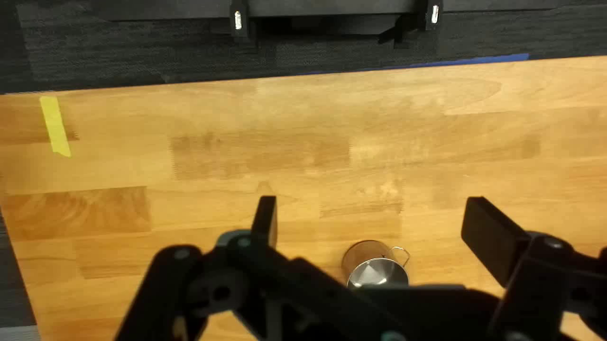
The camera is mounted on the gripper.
real distance the surface at 266,152 to the cup near 363,255 = 215 millimetres
depth reading for the surface at 537,165 = 540 millimetres
the cup near 363,255 z-depth = 527 millimetres
the surface at 518,99 depth value = 513 millimetres
